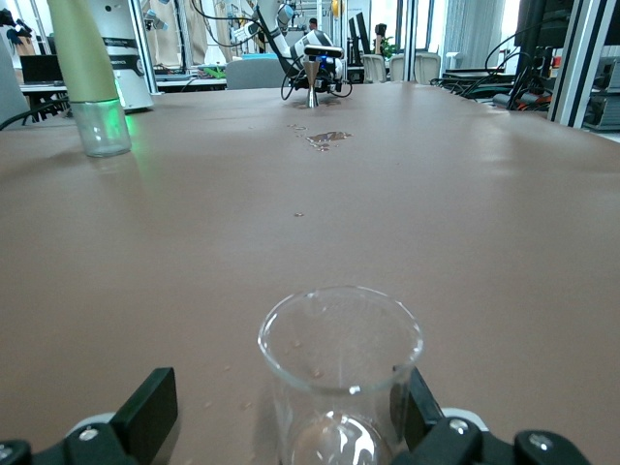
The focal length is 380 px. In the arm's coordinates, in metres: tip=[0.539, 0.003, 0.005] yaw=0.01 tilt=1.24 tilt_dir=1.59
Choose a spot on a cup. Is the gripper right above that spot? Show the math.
Cup: at (339, 368)
Going straight down, the gripper lands at: (288, 379)
Error right in the picture ≈ 0.024 m
Error up in the picture ≈ 0.013 m
Picture right, in the arm's axes = (cos(yaw), sin(yaw)) = (cos(0.01), sin(0.01)) = (1.000, 0.010)
Picture up, in the arm's axes = (-sin(yaw), cos(yaw)) = (-0.010, 1.000)
Move = error right × picture right + error up × picture up = 0.024 × (1.000, 0.010) + 0.013 × (-0.010, 1.000) = (0.024, 0.013) m
Goal = tip + move = (0.539, 0.003) + (0.024, 0.013) = (0.563, 0.016) m
Length of the move = √(0.024² + 0.013²) = 0.027 m
Lined up (within 0.02 m)? 0.027 ≥ 0.02, so no
